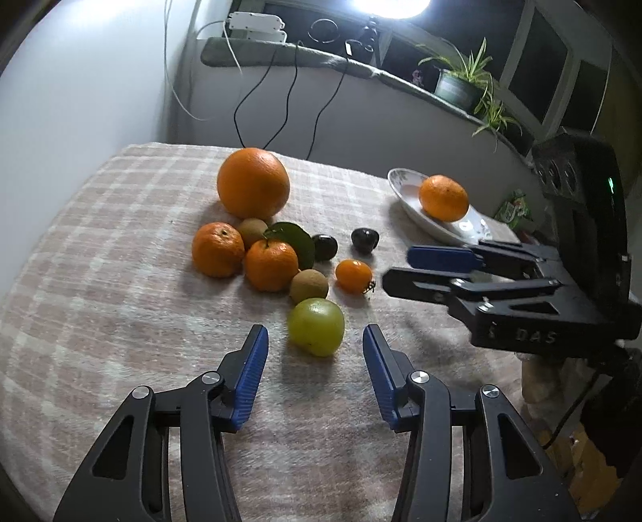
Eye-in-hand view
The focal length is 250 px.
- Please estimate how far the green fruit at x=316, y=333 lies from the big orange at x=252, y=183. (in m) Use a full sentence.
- Measured point to point, the green fruit at x=316, y=333 and the big orange at x=252, y=183 are 0.129 meters apart.
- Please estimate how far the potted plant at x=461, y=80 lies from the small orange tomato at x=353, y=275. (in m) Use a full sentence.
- Measured point to point, the potted plant at x=461, y=80 and the small orange tomato at x=353, y=275 are 0.775 meters apart.
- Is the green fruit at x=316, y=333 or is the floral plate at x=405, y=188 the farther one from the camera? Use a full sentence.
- In this photo, of the green fruit at x=316, y=333 and the floral plate at x=405, y=188, the more distant one is the floral plate.
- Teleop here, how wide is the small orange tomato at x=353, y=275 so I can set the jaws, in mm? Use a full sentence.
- The span of the small orange tomato at x=353, y=275 from edge to edge is 29 millimeters.
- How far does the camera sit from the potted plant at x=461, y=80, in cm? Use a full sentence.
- Looking through the camera, the potted plant at x=461, y=80 is about 49.2 centimeters away.
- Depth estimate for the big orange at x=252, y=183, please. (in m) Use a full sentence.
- In this image, the depth of the big orange at x=252, y=183 is roughly 0.187 meters.
